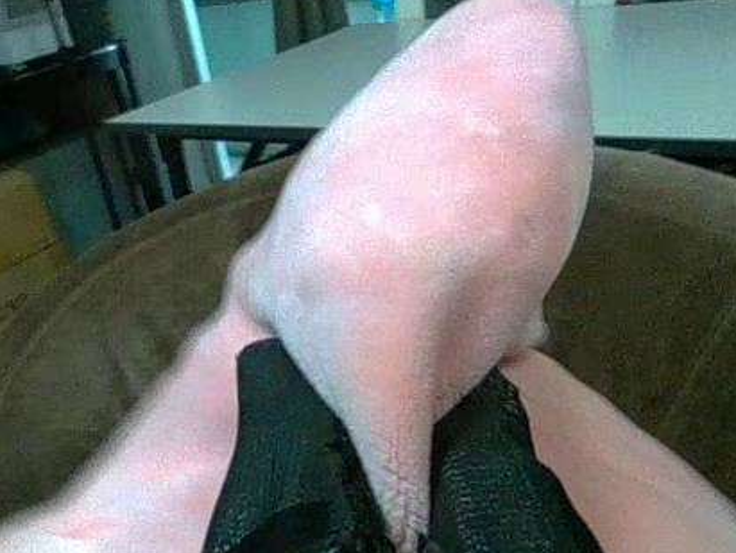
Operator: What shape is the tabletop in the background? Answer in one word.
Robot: Rectangular
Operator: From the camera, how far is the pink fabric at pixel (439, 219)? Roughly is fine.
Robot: about 7 cm
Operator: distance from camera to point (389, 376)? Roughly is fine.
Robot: about 7 cm
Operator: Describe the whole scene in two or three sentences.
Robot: Black gripper fingers at the bottom of the view are pinching a soft, pale pink item, with more pink material to either side. Behind it is a brown, rounded piece of furniture that looks like a seat. A light-topped table stands in the background, with a dark shelf or stand to the left.
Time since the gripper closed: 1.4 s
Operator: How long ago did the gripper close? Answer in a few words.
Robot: 1.4 s ago
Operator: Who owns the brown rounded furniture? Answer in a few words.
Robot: Can't tell from the photo.
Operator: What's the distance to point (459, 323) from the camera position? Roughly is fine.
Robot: about 7 cm
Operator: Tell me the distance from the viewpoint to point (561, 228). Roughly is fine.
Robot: about 8 cm
